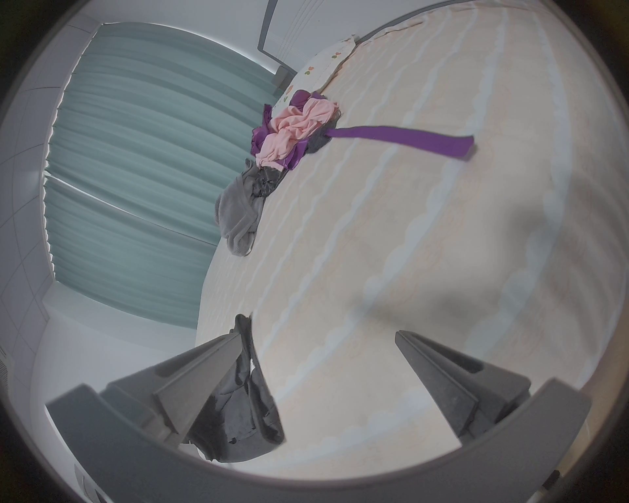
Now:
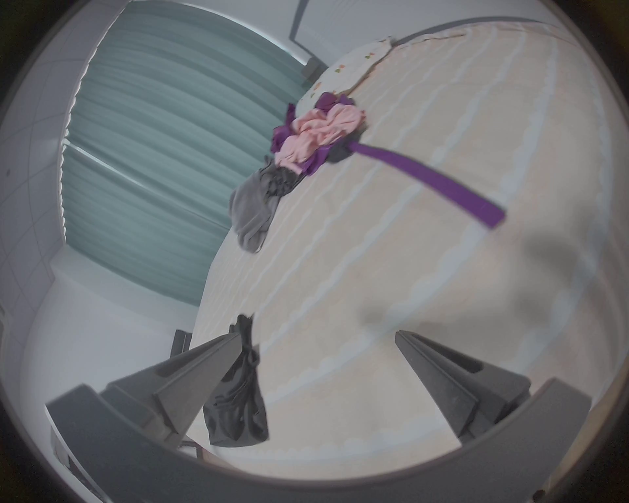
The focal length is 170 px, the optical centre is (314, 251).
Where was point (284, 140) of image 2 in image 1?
[264, 140]
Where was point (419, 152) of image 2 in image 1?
[390, 121]
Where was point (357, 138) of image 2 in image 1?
[333, 125]
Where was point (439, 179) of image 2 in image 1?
[412, 135]
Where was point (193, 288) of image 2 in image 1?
[191, 310]
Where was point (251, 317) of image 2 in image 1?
[249, 316]
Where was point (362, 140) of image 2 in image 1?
[338, 126]
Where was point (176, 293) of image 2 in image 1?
[173, 317]
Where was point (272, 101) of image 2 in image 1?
[246, 113]
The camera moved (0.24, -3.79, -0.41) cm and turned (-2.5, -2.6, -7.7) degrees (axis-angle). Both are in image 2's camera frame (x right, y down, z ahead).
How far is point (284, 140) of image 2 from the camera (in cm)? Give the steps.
Match in image 1: (264, 140)
Lens distortion: too large to triangulate
Depth by eye ~ 36.6 cm
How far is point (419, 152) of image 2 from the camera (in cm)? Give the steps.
Match in image 1: (390, 121)
Lens distortion: too large to triangulate
Depth by eye ~ 15.3 cm
